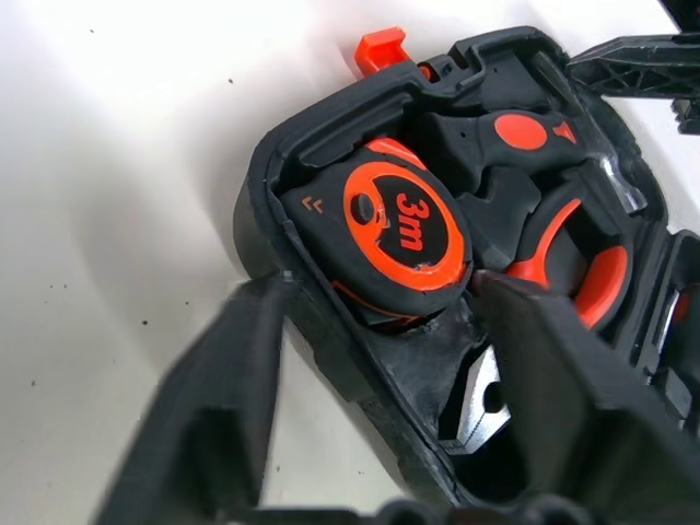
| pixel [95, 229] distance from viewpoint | 11.1 cm. |
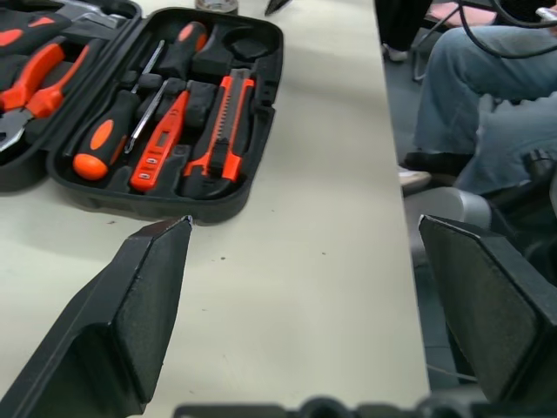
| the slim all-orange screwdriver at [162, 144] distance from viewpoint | 24.9 cm. |
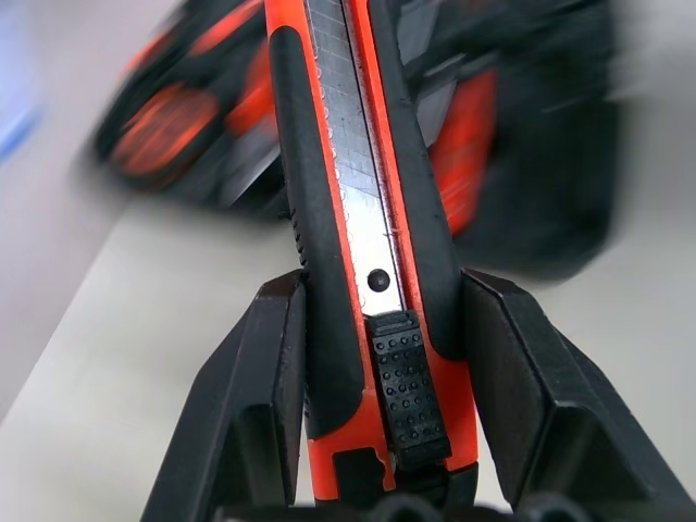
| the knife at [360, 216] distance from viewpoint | 10.2 cm. |
